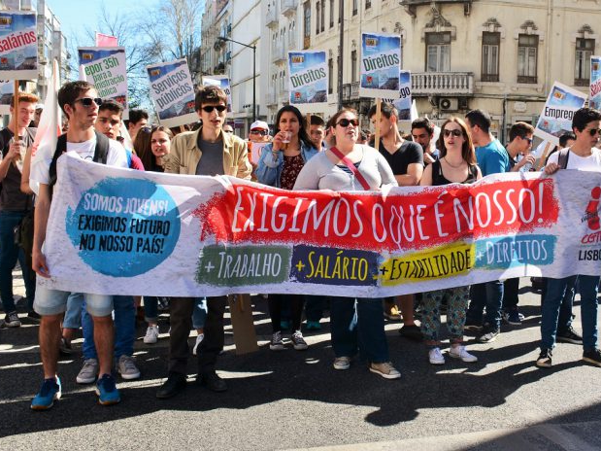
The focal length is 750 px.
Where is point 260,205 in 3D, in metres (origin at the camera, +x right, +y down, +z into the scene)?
(-0.28, -0.14, 5.32)

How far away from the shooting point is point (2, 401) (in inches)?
197

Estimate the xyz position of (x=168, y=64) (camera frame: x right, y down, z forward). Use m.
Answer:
(-1.78, -2.16, 10.06)

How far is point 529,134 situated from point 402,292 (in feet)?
11.6

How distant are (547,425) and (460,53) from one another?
30146mm

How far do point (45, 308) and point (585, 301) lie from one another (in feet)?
13.6

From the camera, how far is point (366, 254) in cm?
553

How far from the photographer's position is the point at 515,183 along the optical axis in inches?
237

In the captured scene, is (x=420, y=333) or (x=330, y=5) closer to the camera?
(x=420, y=333)

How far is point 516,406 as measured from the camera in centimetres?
501

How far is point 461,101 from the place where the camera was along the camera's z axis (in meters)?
32.8

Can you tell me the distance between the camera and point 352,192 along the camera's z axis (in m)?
5.54

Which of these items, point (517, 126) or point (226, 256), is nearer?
point (226, 256)

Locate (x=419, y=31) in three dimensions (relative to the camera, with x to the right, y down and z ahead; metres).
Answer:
(5.29, -8.58, 32.98)

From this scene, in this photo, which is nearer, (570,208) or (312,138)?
(570,208)

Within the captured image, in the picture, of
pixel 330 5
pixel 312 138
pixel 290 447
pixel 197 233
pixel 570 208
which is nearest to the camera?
pixel 290 447

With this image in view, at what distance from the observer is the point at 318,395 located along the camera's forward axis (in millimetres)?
5233

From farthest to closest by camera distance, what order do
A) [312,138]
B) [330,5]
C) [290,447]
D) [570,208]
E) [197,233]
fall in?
[330,5], [312,138], [570,208], [197,233], [290,447]

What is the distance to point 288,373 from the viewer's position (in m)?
5.76

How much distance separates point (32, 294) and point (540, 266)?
481 centimetres

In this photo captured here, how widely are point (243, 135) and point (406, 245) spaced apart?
65525 millimetres

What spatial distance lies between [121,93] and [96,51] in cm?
62

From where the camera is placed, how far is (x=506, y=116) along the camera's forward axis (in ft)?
108
